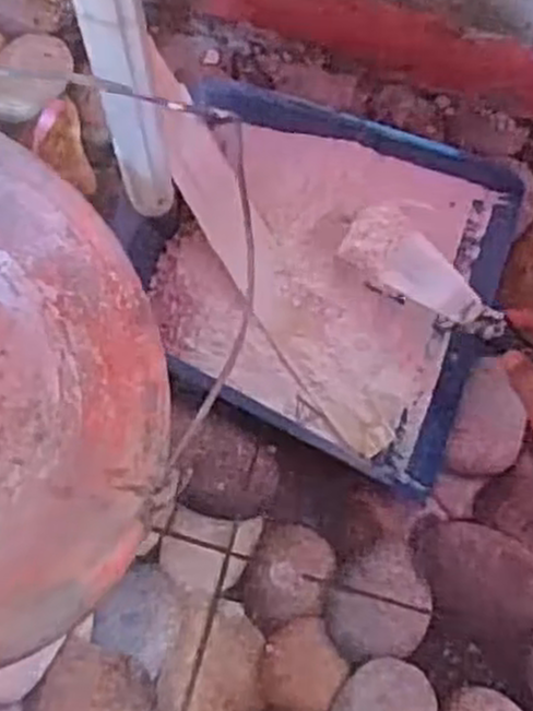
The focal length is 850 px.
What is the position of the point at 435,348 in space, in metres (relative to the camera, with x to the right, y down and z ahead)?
(0.126, -0.006, 0.648)

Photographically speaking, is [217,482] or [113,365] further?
[217,482]

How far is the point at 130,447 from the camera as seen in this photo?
0.450 m

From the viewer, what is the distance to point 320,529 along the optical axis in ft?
2.052

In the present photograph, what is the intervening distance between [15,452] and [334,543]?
0.821 feet

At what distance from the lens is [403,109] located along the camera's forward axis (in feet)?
2.326

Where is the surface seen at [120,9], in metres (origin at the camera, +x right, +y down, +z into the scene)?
(-0.064, -0.153, 0.362)

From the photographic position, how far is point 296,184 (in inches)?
25.70

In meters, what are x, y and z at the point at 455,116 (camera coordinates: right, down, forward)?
(0.159, -0.202, 0.711)

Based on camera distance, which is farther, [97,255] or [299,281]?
[299,281]

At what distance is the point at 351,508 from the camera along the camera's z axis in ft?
2.062

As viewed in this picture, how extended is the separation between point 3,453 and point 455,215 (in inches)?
15.32

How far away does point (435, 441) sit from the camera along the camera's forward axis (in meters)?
0.637

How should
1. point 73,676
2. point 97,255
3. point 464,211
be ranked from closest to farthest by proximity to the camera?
point 97,255
point 73,676
point 464,211

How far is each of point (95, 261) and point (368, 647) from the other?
34.1 centimetres

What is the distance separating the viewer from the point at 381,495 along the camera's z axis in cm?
62.9

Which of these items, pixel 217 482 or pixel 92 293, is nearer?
pixel 92 293

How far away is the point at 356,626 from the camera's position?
0.616 metres

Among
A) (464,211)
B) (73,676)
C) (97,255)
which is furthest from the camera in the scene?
(464,211)

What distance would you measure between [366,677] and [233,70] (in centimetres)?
48.7

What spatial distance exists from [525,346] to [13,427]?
340 millimetres

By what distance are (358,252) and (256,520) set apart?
0.206 metres

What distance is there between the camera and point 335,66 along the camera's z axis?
2.294 feet
